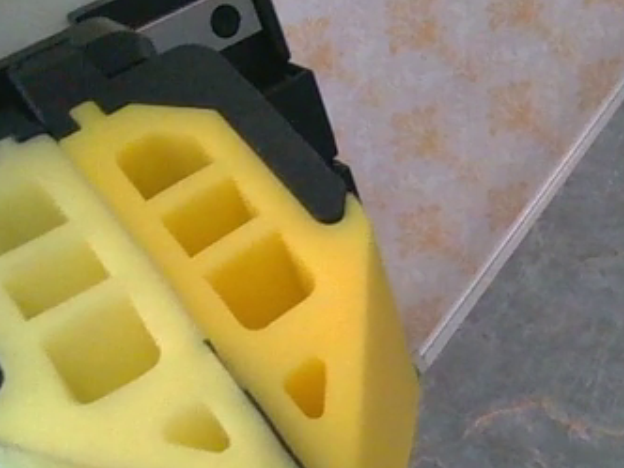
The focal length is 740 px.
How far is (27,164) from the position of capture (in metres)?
0.095

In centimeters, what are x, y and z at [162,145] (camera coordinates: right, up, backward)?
(-1.9, 1.1, -9.8)

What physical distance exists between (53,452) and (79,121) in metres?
0.047

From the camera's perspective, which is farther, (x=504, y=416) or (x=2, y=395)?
(x=504, y=416)

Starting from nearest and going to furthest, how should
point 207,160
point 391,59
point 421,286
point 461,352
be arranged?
point 207,160, point 461,352, point 391,59, point 421,286

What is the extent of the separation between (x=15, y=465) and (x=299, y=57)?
0.590m

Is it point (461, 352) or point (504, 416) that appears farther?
point (461, 352)

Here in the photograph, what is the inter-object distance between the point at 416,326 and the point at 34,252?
663 mm

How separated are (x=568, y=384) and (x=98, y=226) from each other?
0.444m

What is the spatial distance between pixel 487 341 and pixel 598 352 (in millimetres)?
119

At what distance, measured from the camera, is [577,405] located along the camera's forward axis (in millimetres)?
456

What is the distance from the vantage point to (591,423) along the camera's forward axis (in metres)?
0.437

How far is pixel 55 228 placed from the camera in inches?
3.47

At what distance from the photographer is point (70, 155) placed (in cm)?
9.7

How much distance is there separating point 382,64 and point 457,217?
161mm

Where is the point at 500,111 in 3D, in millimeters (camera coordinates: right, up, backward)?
(177, 113, -684)

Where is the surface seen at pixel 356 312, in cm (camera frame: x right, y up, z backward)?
(0.5, -0.9, -7.9)

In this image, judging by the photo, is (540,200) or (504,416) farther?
(540,200)

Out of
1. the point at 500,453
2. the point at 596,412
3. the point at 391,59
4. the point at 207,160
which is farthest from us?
the point at 391,59

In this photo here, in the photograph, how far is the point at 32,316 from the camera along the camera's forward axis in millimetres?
84

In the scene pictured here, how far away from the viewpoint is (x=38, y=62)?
110 millimetres

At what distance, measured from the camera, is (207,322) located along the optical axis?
8.0 centimetres

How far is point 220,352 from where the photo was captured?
0.077 m
